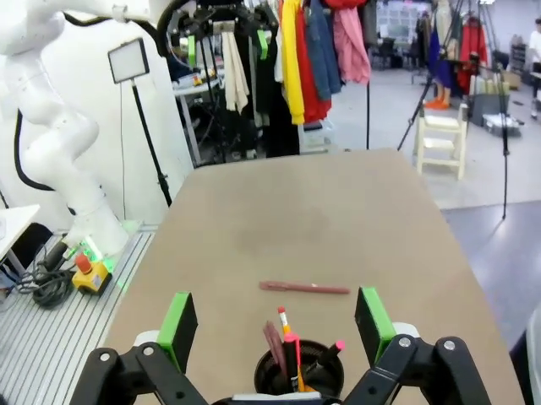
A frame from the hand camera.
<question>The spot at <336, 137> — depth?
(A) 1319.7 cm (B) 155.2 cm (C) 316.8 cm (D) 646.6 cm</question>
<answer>C</answer>
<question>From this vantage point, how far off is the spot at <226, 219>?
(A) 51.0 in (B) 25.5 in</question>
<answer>B</answer>
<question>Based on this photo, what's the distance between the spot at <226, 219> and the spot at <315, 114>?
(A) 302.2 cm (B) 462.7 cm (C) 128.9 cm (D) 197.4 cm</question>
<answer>C</answer>
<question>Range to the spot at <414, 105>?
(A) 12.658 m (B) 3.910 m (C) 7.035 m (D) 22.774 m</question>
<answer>B</answer>
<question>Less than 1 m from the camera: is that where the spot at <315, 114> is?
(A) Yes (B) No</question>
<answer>B</answer>
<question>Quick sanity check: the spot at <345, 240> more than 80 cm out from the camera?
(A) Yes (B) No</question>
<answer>B</answer>
